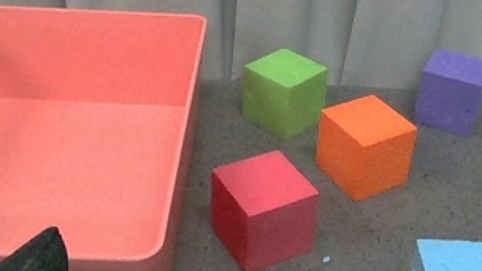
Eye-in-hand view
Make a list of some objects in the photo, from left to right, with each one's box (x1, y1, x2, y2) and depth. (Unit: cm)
green cube: [243, 49, 327, 139]; 61.7 cm
orange cube: [316, 95, 417, 201]; 53.3 cm

